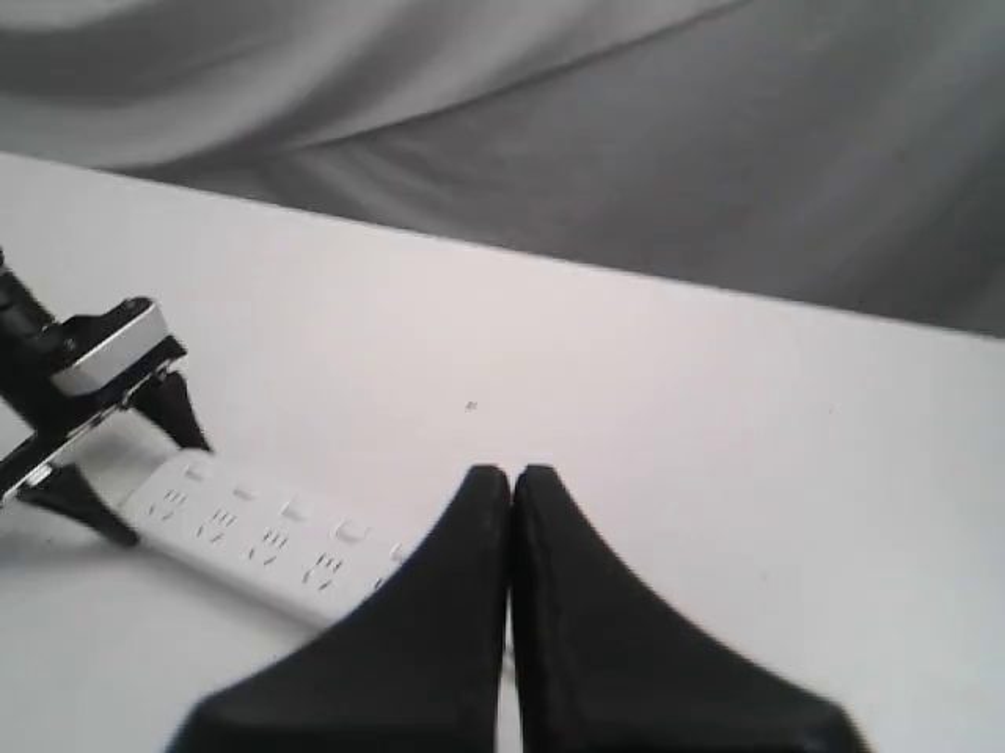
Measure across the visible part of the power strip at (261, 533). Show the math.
True span ≈ 7.1 cm
Endpoints: (237, 586), (283, 487)
Span in pixels = √((283 - 237)² + (586 - 487)²) = 109 px
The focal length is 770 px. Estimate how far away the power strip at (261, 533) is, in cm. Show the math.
Depth = focal length × true span / span in pixels = 770 × 7.1 / 109 = 50.2 cm
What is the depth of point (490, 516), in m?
0.102
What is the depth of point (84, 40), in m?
1.421
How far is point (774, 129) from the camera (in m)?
1.144
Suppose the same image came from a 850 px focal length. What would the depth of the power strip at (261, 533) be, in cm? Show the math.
Depth = focal length × true span / span in pixels = 850 × 7.1 / 109 = 55.4 cm
